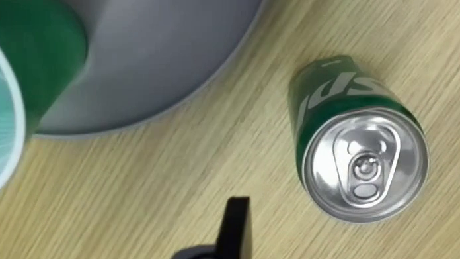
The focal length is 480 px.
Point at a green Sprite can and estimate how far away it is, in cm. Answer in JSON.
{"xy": [361, 145], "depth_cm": 20.2}
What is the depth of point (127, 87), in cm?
29.0
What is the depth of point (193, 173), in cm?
32.0
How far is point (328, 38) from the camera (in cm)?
28.9
